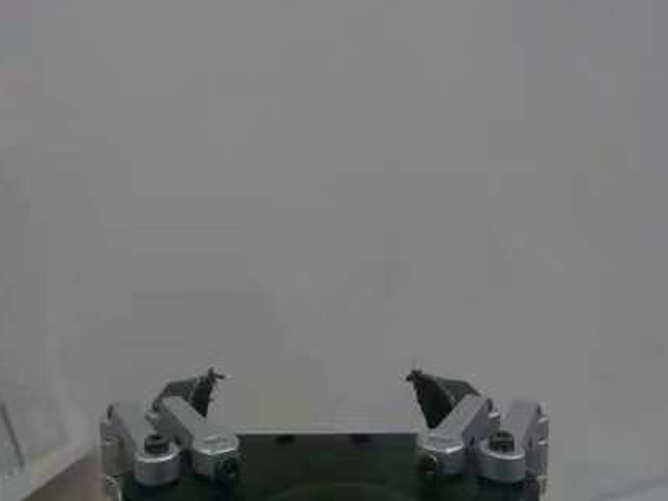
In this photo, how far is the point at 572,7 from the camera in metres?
0.59

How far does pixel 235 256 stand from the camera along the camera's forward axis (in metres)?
0.61

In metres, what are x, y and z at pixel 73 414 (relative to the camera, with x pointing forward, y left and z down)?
(0.623, 0.328, 0.207)

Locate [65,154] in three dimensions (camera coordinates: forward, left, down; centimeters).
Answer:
(60.8, 32.7, -11.7)

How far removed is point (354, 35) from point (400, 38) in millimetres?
51

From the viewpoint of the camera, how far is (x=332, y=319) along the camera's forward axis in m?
0.62

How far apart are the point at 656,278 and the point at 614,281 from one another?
4.4 centimetres

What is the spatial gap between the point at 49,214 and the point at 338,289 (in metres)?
0.36

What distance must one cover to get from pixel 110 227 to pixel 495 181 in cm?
45.5

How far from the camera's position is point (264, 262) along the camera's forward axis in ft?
2.01

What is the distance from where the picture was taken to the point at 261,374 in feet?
2.04

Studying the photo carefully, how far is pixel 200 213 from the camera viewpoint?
24.03 inches

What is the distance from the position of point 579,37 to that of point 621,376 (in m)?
0.38

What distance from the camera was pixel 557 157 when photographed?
1.980 ft

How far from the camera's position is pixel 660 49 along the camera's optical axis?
1.949ft

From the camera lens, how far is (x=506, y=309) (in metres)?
0.61

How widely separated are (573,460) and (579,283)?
20.8 cm

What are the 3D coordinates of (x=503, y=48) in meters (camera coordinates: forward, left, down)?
(0.596, -0.185, -0.222)
